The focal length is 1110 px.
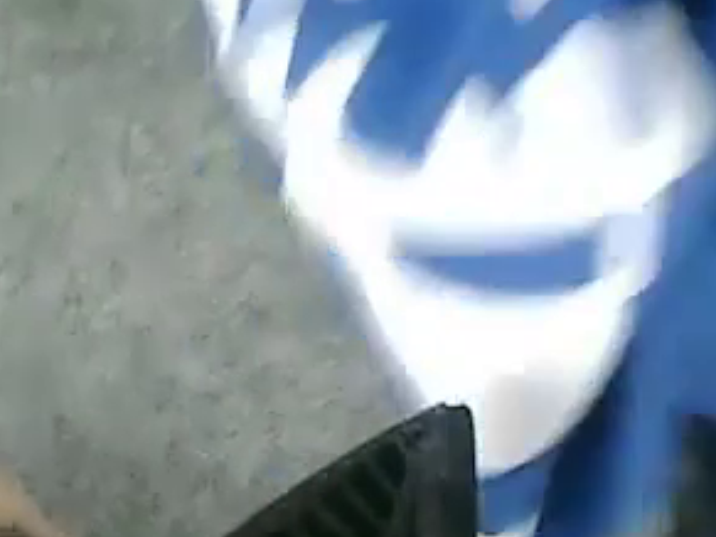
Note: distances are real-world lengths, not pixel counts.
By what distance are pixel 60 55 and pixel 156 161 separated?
0.03 metres

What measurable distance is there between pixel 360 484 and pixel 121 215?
141mm

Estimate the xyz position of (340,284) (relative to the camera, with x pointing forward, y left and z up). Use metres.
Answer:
(0.248, 0.004, -0.004)

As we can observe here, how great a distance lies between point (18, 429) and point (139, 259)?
0.05 m

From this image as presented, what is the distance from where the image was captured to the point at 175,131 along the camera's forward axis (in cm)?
23.9

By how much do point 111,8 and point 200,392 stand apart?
8.4 centimetres

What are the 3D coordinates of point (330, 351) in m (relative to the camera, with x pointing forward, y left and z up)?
(0.253, 0.006, -0.018)

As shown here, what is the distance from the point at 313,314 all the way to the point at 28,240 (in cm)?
6.0

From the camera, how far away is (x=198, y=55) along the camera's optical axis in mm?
234

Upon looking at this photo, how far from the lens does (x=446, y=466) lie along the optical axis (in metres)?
0.12

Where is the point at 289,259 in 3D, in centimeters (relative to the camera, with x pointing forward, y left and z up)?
(24.7, 1.5, 0.2)

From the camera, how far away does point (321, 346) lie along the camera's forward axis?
25.3 centimetres

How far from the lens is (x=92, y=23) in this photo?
23.3 centimetres

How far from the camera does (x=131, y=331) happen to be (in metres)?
0.25

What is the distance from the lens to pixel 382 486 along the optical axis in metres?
0.12

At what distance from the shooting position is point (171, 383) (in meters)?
0.26

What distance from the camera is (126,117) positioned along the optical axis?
0.24 meters
